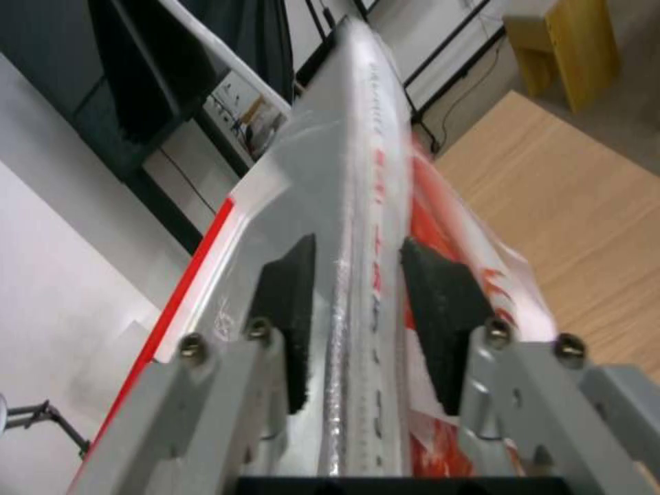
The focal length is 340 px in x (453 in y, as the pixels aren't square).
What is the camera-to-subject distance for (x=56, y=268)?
75.7 centimetres

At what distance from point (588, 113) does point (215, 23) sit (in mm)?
1588

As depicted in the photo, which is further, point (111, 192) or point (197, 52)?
point (197, 52)

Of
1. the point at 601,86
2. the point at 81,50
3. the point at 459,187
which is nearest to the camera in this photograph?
the point at 459,187

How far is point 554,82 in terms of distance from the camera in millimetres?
1750

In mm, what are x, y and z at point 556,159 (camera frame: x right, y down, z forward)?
(313, -95, 456)

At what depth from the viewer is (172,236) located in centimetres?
93.8

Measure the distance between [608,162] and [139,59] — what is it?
97.7 cm

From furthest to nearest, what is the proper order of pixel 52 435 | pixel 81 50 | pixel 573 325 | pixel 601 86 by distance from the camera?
1. pixel 601 86
2. pixel 52 435
3. pixel 81 50
4. pixel 573 325

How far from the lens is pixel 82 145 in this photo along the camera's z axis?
814 millimetres

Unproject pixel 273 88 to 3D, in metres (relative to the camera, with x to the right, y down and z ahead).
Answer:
(-0.191, -0.405, 1.102)

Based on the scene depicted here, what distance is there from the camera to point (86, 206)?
0.77m

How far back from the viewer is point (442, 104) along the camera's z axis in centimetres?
257.2

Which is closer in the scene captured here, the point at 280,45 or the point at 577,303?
the point at 577,303

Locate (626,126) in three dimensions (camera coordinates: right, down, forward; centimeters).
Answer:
(118.0, -37.3, 131.0)

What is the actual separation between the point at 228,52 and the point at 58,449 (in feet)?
3.44

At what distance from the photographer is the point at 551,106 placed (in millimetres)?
1651

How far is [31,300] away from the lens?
78.9 cm

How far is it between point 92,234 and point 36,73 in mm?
259

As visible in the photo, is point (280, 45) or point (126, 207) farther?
point (280, 45)

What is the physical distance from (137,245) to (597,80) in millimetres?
1900

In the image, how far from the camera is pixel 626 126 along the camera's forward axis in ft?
4.31

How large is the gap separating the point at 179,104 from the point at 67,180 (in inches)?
11.74
